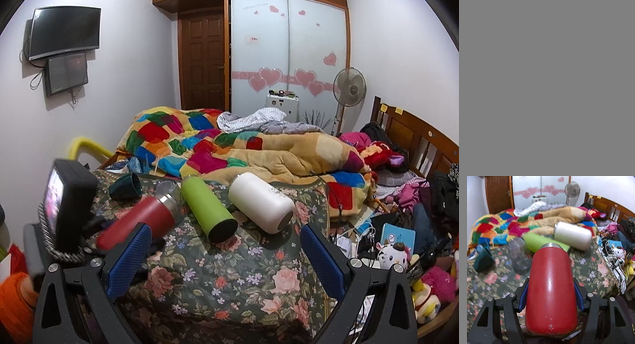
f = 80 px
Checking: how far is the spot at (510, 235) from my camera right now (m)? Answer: Close to 0.48 m.
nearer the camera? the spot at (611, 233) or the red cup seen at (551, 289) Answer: The red cup seen at (551, 289) is the nearer one.
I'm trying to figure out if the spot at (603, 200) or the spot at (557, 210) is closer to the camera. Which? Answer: It's the spot at (557, 210).
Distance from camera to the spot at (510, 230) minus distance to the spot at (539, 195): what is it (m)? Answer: Around -0.93 m, I think.
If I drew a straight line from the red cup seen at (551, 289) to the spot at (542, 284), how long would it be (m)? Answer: Straight line: 0.01 m.
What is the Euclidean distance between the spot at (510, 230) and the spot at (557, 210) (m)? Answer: Somewhere around 0.45 m.
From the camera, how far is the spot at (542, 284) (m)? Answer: Maybe 0.08 m.
